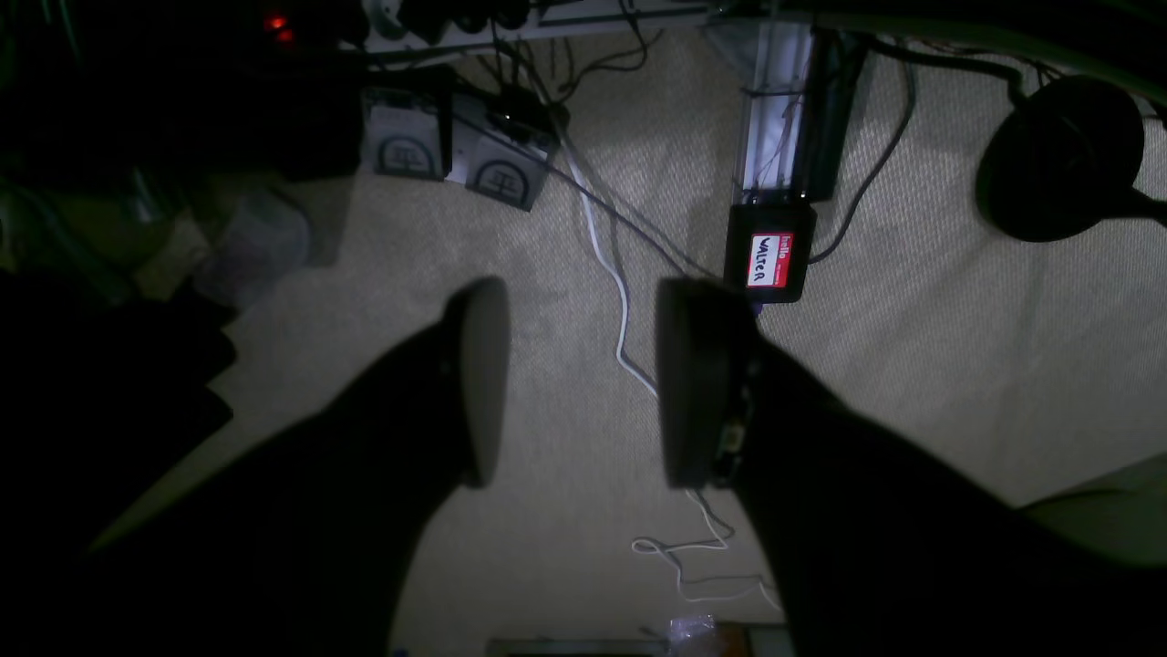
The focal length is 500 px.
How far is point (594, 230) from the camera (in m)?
0.695
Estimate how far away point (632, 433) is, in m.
0.904
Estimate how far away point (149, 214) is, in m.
0.670
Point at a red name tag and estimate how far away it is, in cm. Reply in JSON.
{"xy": [771, 256], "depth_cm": 60.6}
